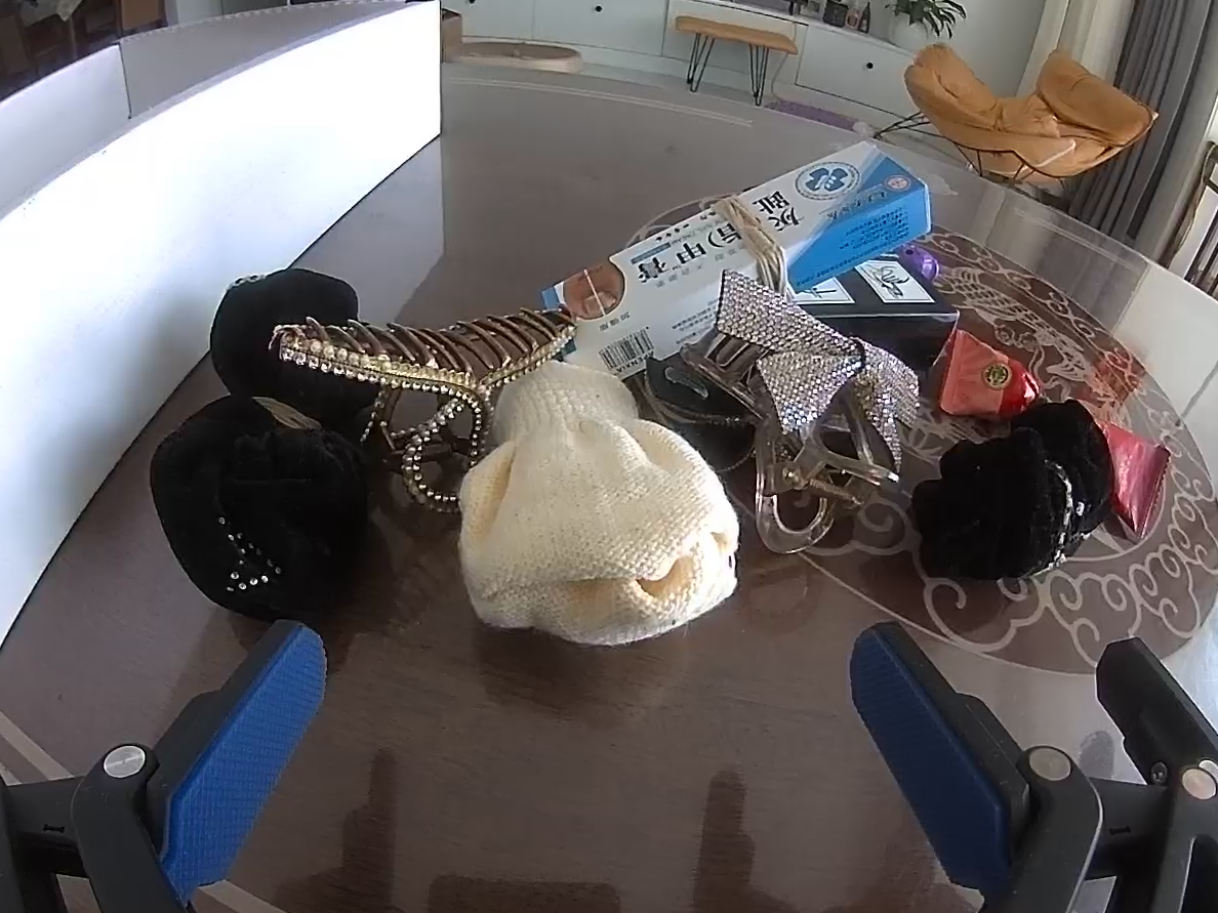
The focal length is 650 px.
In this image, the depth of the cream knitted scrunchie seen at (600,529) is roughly 0.150 meters.
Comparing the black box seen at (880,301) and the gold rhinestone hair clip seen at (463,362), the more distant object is the black box.
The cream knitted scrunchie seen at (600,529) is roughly 0.074 meters across.
